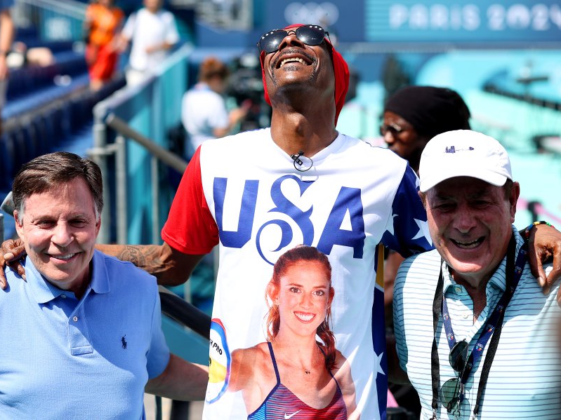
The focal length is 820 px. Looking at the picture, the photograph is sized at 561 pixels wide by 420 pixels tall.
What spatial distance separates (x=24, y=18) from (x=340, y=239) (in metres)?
19.7

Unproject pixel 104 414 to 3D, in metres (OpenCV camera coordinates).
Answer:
(-0.49, 0.57, 2.27)

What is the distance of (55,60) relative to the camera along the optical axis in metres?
17.1

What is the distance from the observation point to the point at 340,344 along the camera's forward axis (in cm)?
234

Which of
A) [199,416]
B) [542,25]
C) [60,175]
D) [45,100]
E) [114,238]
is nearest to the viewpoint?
[60,175]

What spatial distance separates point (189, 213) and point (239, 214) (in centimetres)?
24

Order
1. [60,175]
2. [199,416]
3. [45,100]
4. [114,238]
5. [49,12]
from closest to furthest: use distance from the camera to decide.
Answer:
[60,175] < [199,416] < [114,238] < [45,100] < [49,12]

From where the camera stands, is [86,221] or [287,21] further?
[287,21]

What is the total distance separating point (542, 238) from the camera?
7.36ft

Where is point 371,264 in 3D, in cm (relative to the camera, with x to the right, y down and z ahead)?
(27, 16, 244)

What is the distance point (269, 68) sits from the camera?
2534 millimetres

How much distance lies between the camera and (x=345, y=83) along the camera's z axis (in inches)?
106

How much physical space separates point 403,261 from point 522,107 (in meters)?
10.9

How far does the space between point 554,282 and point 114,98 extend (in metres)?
4.07

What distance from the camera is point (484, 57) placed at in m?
13.0

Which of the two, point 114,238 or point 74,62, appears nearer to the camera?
point 114,238

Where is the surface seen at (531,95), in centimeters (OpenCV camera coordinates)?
(385, -175, 1245)

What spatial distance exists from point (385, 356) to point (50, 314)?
3.26 ft

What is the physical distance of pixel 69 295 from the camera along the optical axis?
90.7 inches

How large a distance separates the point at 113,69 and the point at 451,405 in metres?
11.9

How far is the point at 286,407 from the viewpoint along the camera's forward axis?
2.34 m

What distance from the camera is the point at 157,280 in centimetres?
277

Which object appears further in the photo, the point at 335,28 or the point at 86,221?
the point at 335,28
